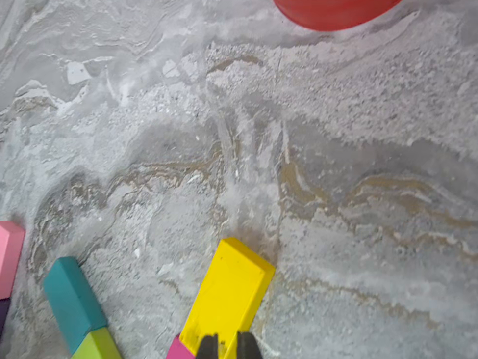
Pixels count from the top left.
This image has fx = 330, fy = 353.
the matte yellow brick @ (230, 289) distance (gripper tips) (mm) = 80
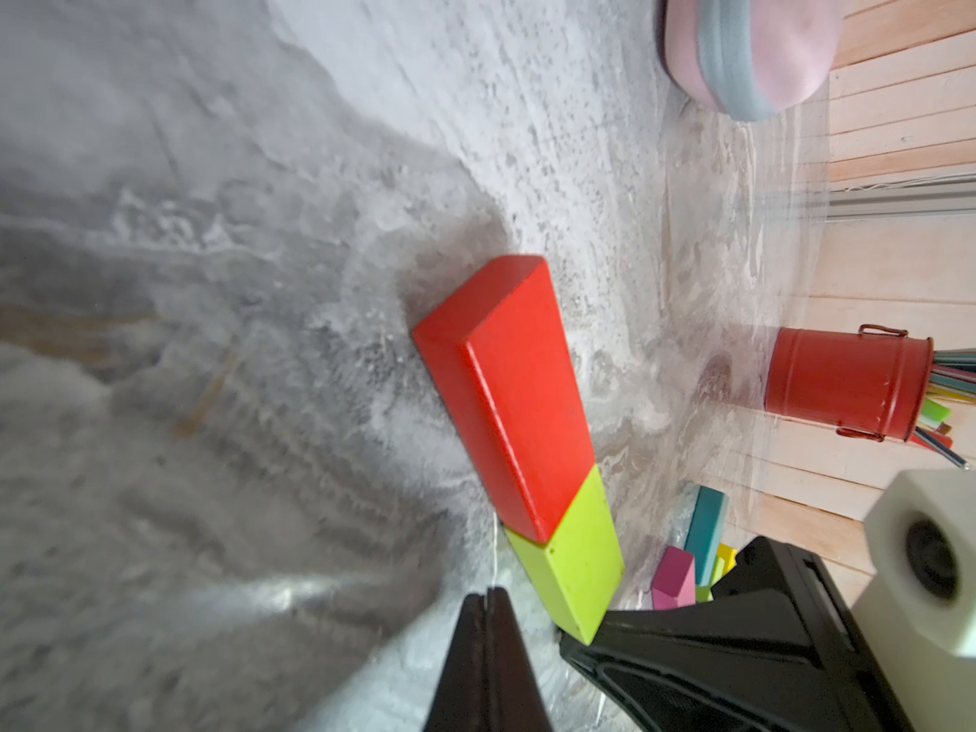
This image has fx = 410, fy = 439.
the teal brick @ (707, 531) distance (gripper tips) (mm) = 236
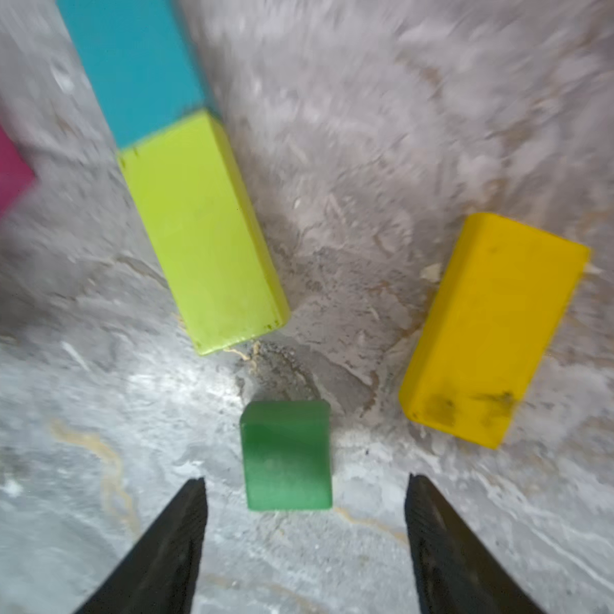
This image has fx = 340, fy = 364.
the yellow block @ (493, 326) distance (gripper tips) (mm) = 69
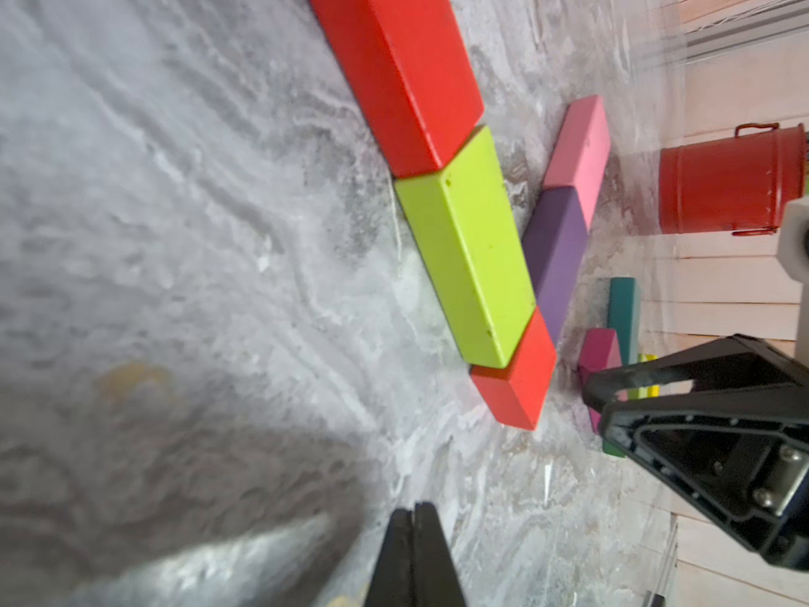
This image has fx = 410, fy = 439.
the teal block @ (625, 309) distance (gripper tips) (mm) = 227
